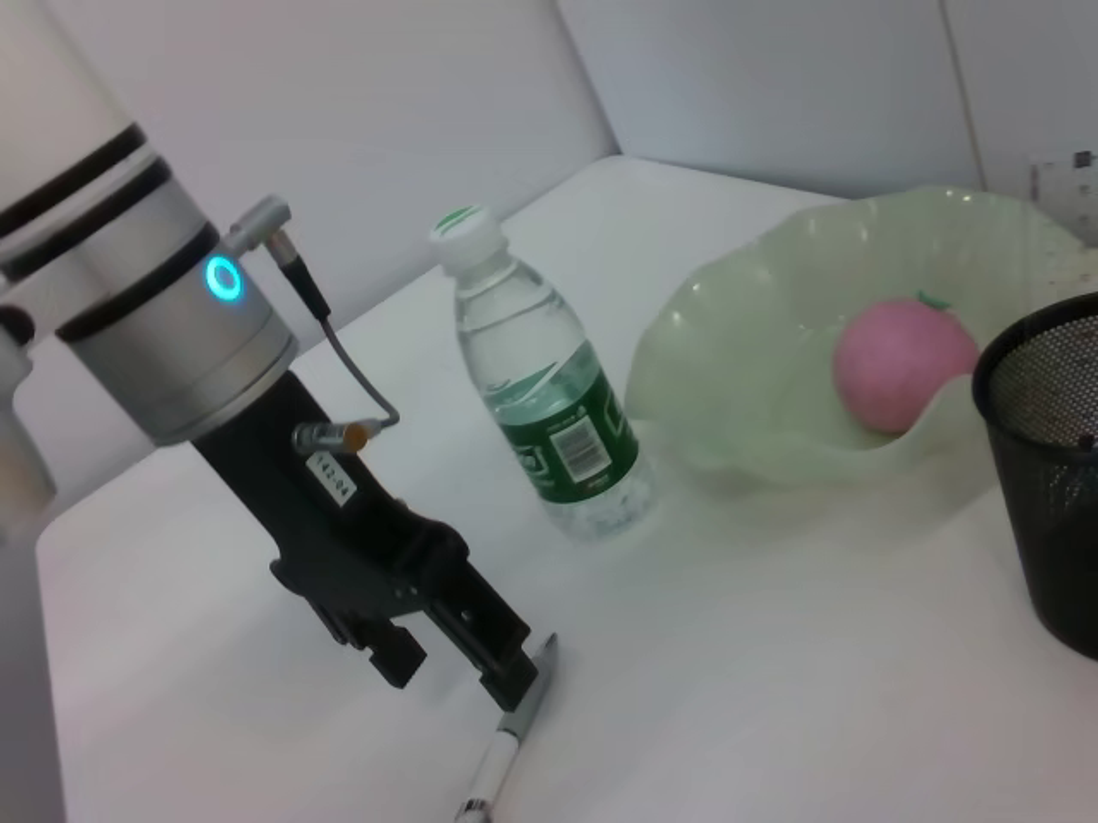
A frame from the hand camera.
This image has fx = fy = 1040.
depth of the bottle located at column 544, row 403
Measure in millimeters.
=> Around 487 millimeters.
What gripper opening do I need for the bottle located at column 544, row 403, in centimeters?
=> I'd estimate 5.9 centimeters.
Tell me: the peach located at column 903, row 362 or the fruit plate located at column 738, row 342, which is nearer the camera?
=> It looks like the peach is nearer.
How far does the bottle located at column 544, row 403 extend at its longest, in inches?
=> 7.2 inches.
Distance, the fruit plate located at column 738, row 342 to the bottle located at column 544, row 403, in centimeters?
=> Straight line: 14.4 centimeters.
